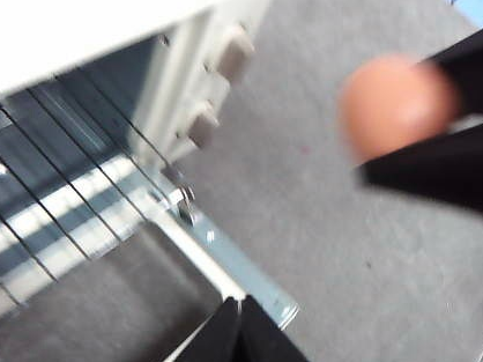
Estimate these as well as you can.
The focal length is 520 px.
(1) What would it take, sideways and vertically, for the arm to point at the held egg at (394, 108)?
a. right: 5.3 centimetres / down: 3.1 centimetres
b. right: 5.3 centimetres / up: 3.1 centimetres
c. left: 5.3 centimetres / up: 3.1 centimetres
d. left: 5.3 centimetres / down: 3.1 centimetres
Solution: b.
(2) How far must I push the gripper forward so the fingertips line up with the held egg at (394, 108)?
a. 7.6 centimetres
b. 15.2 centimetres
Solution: a.
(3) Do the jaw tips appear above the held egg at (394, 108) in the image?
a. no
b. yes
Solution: a.
